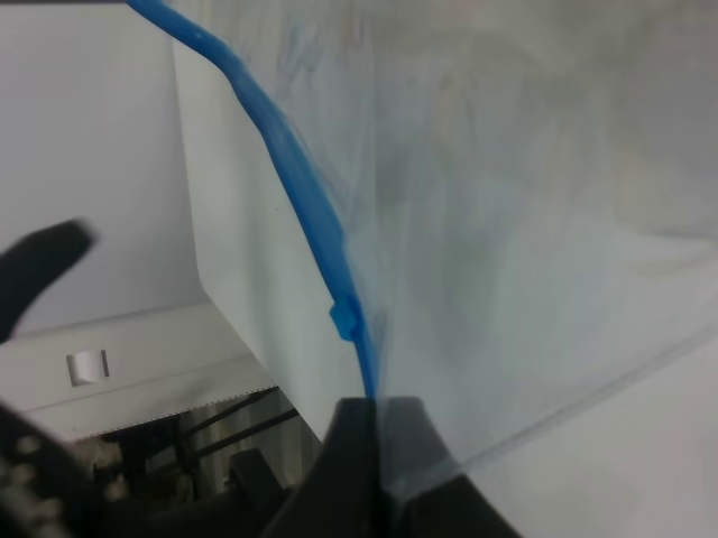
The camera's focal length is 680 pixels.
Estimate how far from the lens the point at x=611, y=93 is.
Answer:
around 23.6 centimetres
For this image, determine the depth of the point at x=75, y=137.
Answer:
around 78.1 centimetres
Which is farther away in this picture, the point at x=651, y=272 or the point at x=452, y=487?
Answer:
the point at x=651, y=272
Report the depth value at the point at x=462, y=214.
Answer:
around 33.0 centimetres
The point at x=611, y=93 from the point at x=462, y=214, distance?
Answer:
around 10.7 centimetres
